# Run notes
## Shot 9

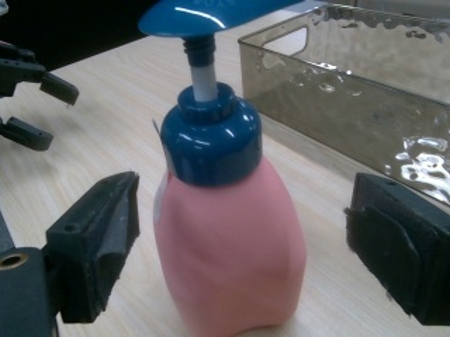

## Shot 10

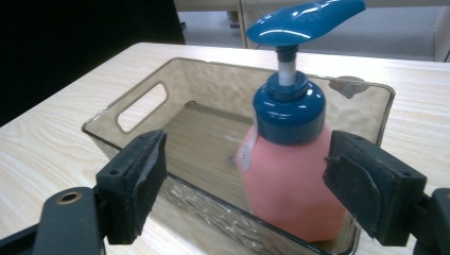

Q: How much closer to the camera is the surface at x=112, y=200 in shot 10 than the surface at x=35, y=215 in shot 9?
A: 7.7 inches
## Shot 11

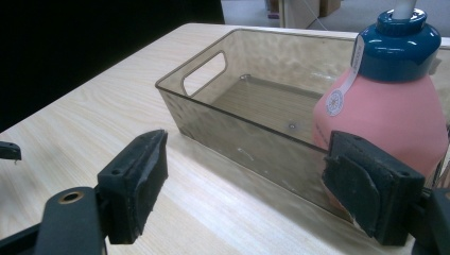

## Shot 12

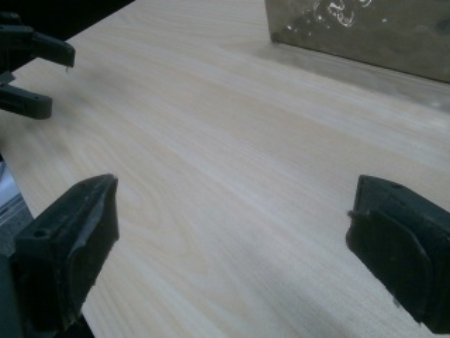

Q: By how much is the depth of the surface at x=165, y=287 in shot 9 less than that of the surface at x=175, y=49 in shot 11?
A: 12.6 inches
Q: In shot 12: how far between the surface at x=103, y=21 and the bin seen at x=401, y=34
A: 17.5 inches
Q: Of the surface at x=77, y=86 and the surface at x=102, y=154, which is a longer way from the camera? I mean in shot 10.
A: the surface at x=77, y=86
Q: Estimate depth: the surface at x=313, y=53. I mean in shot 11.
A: 11.0 inches
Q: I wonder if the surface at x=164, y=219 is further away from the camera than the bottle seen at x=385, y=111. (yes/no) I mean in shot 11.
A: yes
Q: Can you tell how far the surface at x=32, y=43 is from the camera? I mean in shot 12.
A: 11.2 inches
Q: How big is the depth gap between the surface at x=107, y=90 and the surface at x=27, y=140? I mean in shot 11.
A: 2.5 inches
